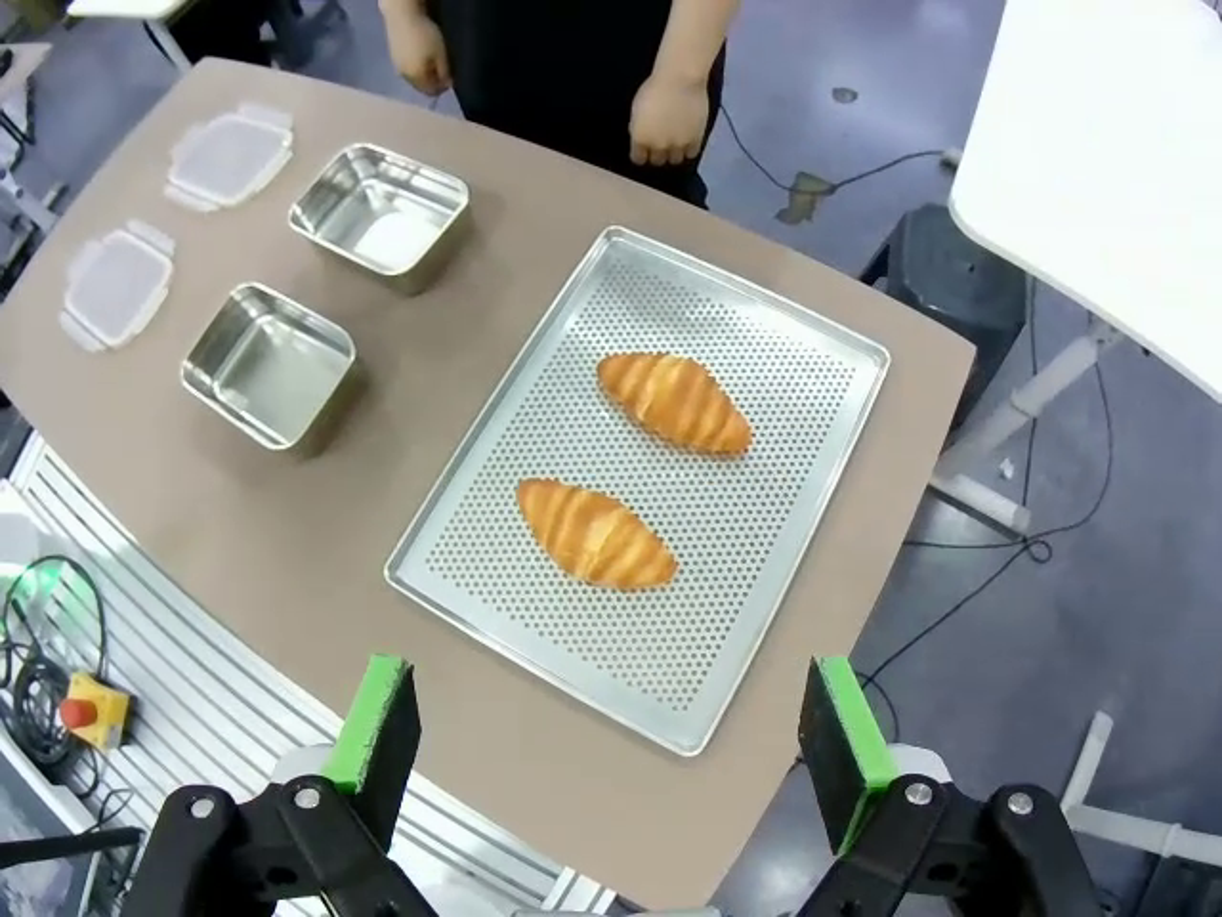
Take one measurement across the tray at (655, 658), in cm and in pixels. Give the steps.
Actual size ≈ 30.8 cm
Edges: (495, 392), (798, 561)
Size in the image = sqrt((798 - 495)^2 + (561 - 392)^2) = 347 px
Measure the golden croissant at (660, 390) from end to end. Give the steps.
Actual size ≈ 14.4 cm
Edges: (602, 361), (751, 435)
Size in the image = sqrt((751 - 602)^2 + (435 - 361)^2) = 166 px
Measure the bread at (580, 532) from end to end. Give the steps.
Actual size ≈ 13.4 cm
Edges: (521, 513), (677, 565)
Size in the image = sqrt((677 - 521)^2 + (565 - 513)^2) = 164 px
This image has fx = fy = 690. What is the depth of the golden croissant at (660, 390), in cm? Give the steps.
Distance = focal length * actual size / size in the image = 690 * 14.4 / 166 = 59.9 cm
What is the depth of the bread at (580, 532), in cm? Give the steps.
Distance = focal length * actual size / size in the image = 690 * 13.4 / 164 = 56.4 cm
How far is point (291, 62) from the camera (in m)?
2.050
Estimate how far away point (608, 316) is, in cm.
64.4
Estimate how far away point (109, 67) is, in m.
2.067
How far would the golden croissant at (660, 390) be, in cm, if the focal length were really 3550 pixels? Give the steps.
Distance = focal length * actual size / size in the image = 3550 * 14.4 / 166 = 308.0 cm
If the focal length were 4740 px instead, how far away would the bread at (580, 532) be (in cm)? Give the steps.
Distance = focal length * actual size / size in the image = 4740 * 13.4 / 164 = 387.3 cm
